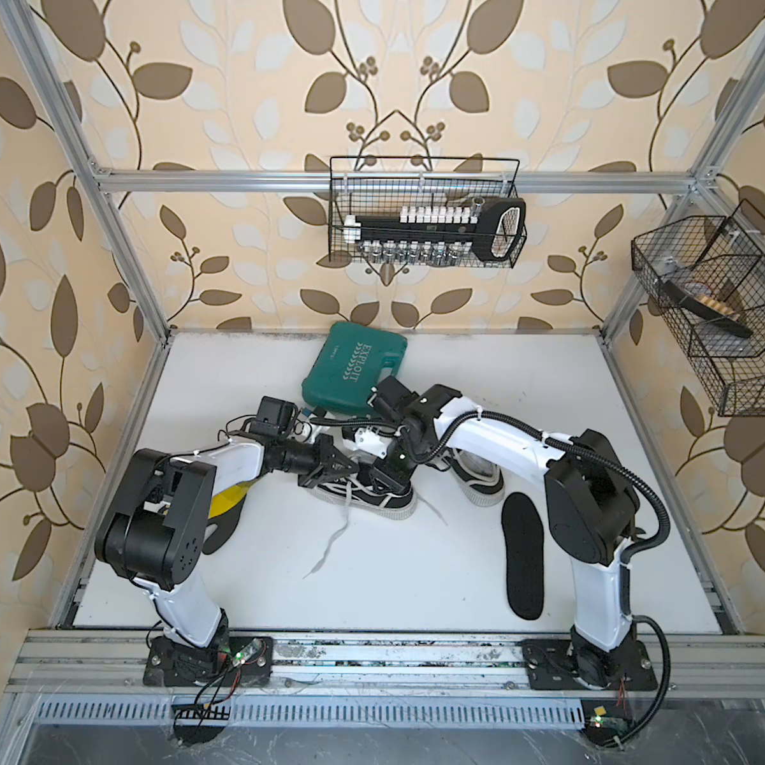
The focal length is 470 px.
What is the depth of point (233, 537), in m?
0.896
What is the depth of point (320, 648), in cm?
77.2
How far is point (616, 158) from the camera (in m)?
0.917
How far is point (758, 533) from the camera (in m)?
0.812
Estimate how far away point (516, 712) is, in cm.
71.9
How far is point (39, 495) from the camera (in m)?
0.809
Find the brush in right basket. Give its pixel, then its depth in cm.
(698, 296), 76.1 cm
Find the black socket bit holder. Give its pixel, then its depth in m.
(495, 229), 0.853 m
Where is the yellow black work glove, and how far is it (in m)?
(225, 510), 0.898 m
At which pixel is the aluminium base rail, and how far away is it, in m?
(64, 678), 0.737 m
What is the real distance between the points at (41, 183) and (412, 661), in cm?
102.6
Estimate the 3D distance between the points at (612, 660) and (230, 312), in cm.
104.8
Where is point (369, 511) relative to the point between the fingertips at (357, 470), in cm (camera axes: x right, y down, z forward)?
2.2, 8.0, 0.7
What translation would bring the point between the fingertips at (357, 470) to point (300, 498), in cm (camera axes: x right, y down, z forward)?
-11.3, 6.3, 3.9
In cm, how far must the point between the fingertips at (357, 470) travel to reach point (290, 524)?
17.4
